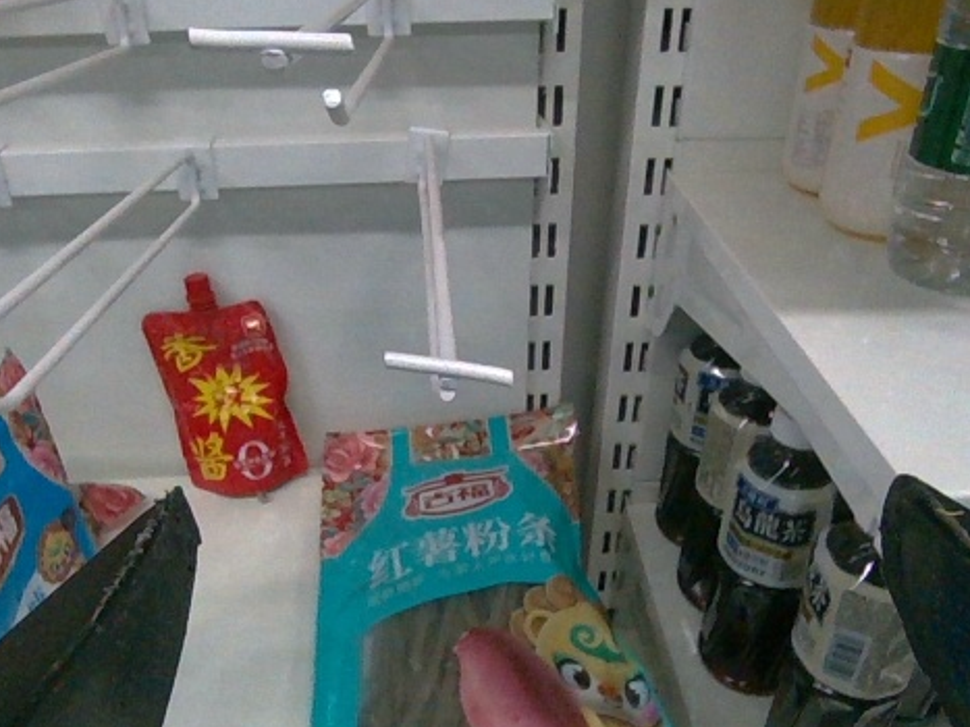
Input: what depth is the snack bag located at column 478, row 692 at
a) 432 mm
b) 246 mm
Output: a
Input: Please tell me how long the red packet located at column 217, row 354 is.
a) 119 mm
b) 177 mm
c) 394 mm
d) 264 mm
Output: b
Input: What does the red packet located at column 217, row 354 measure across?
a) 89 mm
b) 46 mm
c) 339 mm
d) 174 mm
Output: a
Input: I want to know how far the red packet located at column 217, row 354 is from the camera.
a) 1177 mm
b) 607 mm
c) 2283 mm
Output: b
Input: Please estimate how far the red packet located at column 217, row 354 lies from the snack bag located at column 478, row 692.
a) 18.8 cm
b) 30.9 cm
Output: b
